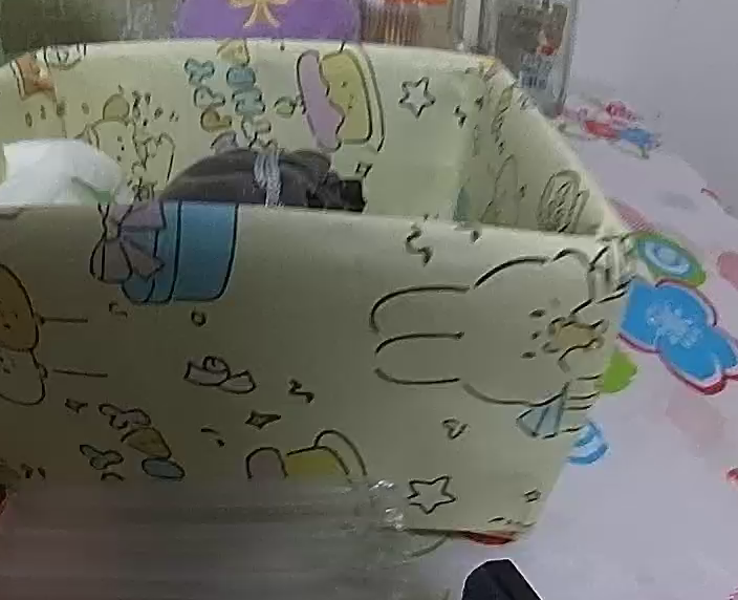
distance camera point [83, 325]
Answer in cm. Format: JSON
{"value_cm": 12}
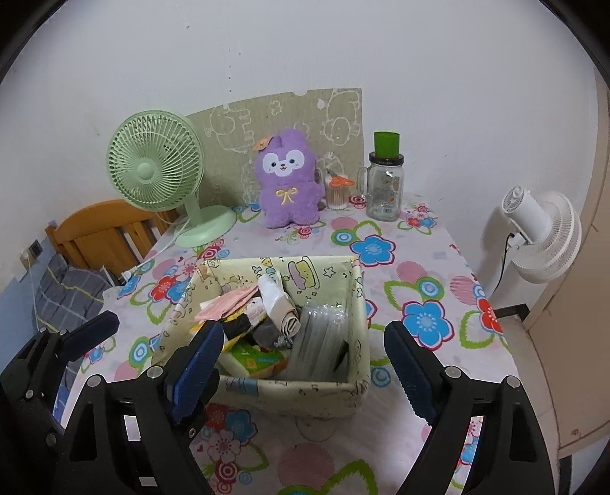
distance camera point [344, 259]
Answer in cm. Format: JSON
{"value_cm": 26}
